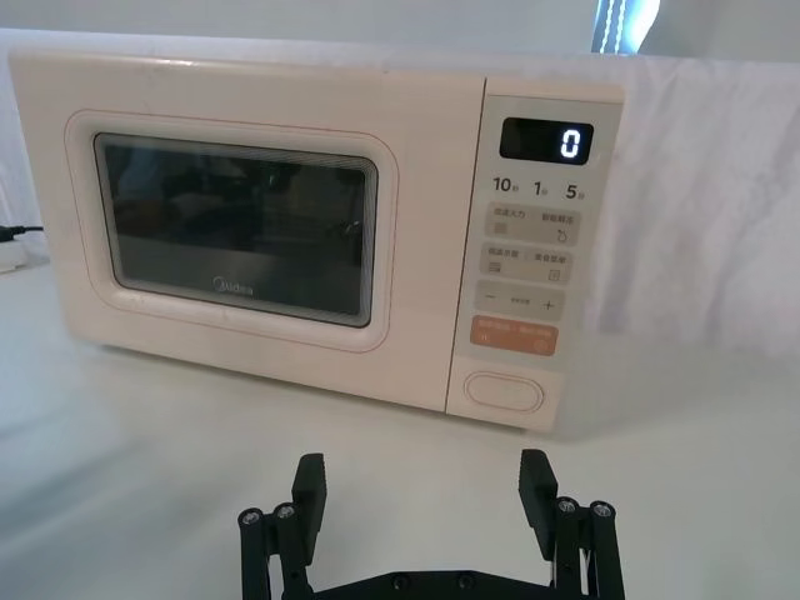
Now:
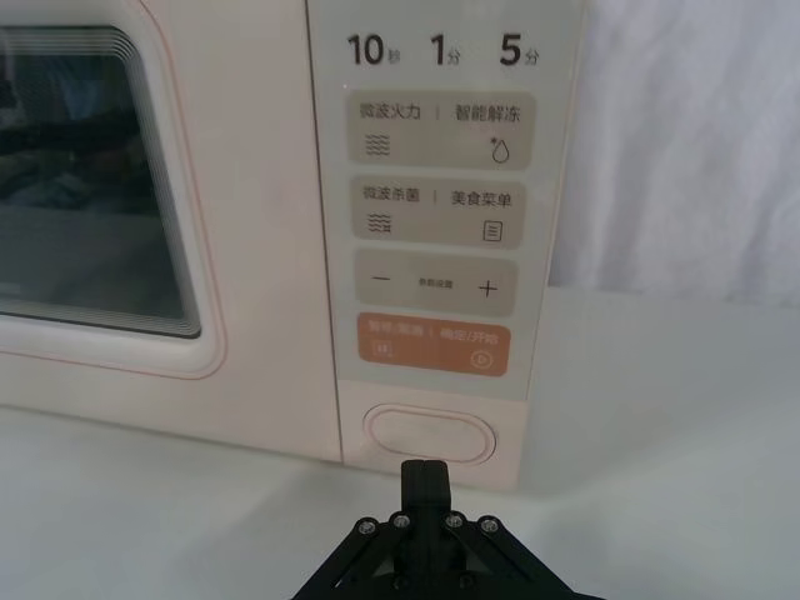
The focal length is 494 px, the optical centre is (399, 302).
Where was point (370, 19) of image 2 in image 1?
[505, 171]
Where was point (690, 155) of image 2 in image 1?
[668, 239]
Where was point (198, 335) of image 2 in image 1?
[366, 325]
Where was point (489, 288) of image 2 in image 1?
[549, 305]
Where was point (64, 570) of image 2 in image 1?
[288, 455]
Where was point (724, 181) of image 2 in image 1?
[691, 259]
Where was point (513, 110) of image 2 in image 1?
[570, 218]
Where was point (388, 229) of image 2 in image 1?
[498, 270]
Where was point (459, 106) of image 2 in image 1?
[544, 214]
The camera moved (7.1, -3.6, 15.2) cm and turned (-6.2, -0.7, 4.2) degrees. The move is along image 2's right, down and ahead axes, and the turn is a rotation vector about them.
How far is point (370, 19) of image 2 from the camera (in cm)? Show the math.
Same point in image 1: (505, 171)
Lens distortion: small
Without the rotation = (505, 171) rotated by (6.2, 0.7, -4.2) degrees = (503, 103)
Parallax in x = 503 - 370 = 133 px
Pixels from centre = 503 - 399 = 104 px
Depth = (focal length × move right - pixels from centre × move ahead) / parallax = (494 × 7.1 - 104 × 15.2) / 133 = (3507.4 - 1580.8) / 133 = 1926.6 / 133 = 14.5 cm
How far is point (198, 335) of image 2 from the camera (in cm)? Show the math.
Same point in image 1: (366, 325)
Lens distortion: small
Without the rotation = (366, 325) rotated by (6.2, 0.7, -4.2) degrees = (372, 274)
Parallax in x = 372 - 198 = 174 px
Pixels from centre = 372 - 399 = -27 px
Depth = (focal length × move right - pixels from centre × move ahead) / parallax = (494 × 7.1 - (-27) × 15.2) / 174 = (3507.4 - (-410.4)) / 174 = 3917.8 / 174 = 22.5 cm
